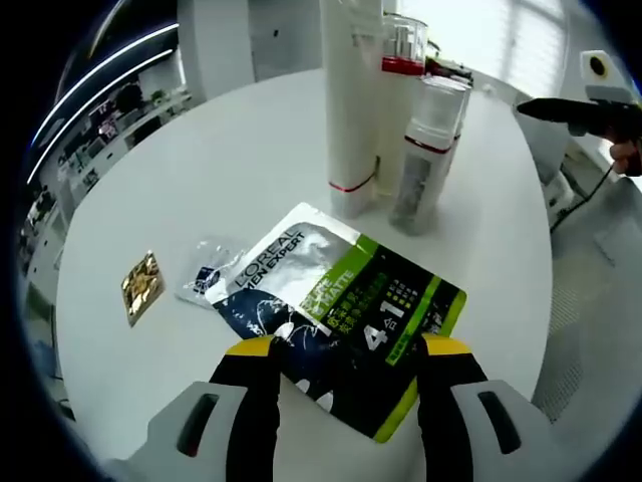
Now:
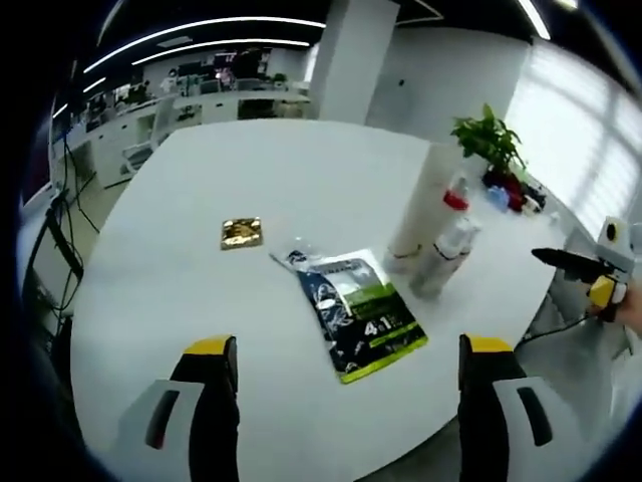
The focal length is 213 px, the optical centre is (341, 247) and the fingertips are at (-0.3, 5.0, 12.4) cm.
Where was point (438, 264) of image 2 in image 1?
[429, 167]
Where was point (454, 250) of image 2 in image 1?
[447, 134]
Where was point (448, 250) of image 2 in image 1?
[437, 136]
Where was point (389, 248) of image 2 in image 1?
[334, 183]
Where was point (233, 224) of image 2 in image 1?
[129, 281]
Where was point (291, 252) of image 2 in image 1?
[197, 276]
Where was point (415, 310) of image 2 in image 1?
[421, 259]
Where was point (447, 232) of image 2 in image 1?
[419, 110]
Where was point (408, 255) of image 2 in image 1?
[368, 180]
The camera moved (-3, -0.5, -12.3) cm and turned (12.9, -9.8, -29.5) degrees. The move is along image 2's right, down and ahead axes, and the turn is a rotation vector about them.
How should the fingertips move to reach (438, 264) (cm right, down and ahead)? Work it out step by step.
In image 1: (429, 167)
Lens distortion: large, but it has little effect on this depth
Without the rotation = (429, 167) rotated by (-12.9, 9.8, 29.5) degrees = (489, 277)
Parallax in x = 489 - 438 = 51 px
Pixels from centre = 489 - 341 = 148 px
Depth = (focal length * move right - pixels from centre * move ahead) / parallax = (213 * (-3) - 148 * (-12.3)) / 51 = (-639 - (-1820.4)) / 51 = 1181.4 / 51 = 23.2 cm
Right of the camera ~ 11.4 cm
Down from the camera ~ 2.0 cm
From the fingertips = (right, down, depth) - fingertips = (11.4, 2.0, 23.2) - (-0.3, 5.0, 12.4) = (11.7, -3.0, 10.8) cm
Between the fingers? no
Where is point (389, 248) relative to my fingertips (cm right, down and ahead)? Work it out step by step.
In image 1: (334, 183)
Lens distortion: small
Without the rotation = (334, 183) rotated by (-12.9, 9.8, 29.5) degrees = (389, 244)
Parallax in y = 244 - 248 = -4 px, too small to triangulate
Depth ~ 28.9 cm
Right of the camera = (x - centre x) * depth / focal length = (389 - 341) * 28.9 / 213 = 6.5 cm
Down from the camera = (y - centre y) * depth / focal length = (248 - 247) * 28.9 / 213 = 0.1 cm
From the fingertips = (right, down, depth) - fingertips = (6.5, 0.1, 28.9) - (-0.3, 5.0, 12.4) = (6.8, -4.9, 16.5) cm
Between the fingers? no
